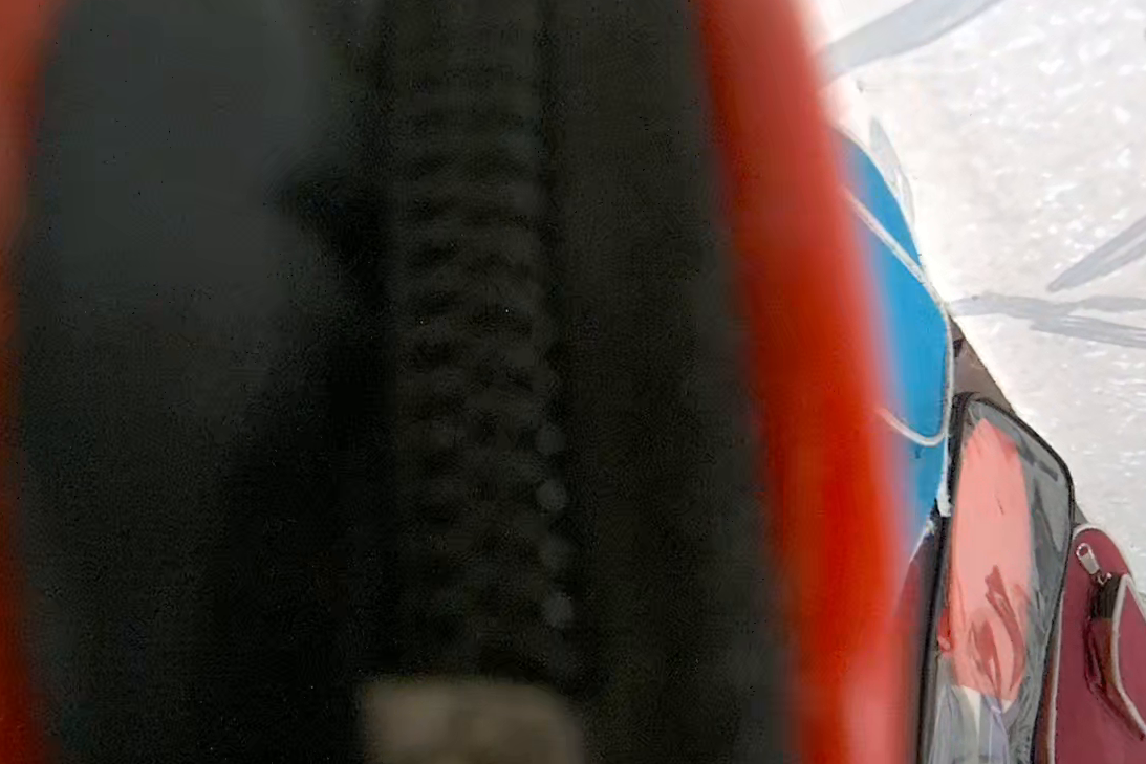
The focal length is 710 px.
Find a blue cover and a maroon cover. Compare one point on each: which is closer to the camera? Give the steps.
Blue cover: pixel (912, 312), depth ≈ 33.2 cm
Maroon cover: pixel (1101, 714), depth ≈ 47.5 cm
Depths: 33.2 < 47.5
Closer to the camera: blue cover
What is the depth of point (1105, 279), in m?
0.43
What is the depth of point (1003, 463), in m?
0.42
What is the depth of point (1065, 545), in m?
0.47
